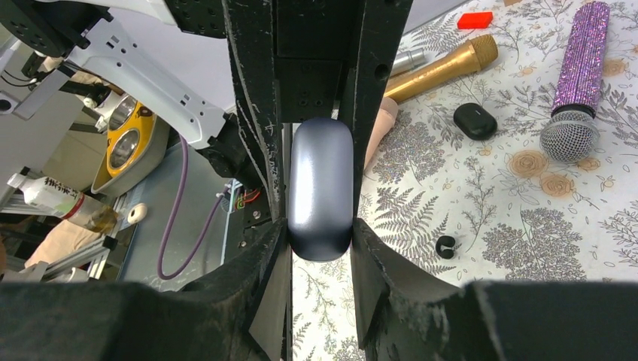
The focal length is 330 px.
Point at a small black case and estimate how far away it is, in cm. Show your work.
Location: (475, 120)
Edge pixels: (463, 132), (485, 110)
Apparent size = sqrt((485 - 463)^2 + (132 - 110)^2) = 31 px
Real size ≈ 3.8 cm
Distance from the camera = focal length * real size / apparent size = 330 * 3.8 / 31 = 40.5 cm
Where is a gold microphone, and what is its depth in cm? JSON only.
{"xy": [475, 54], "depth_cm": 46.3}
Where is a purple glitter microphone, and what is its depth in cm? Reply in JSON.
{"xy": [570, 134], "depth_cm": 32.8}
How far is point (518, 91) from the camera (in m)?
0.441
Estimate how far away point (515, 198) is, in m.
0.369
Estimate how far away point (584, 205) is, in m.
0.330
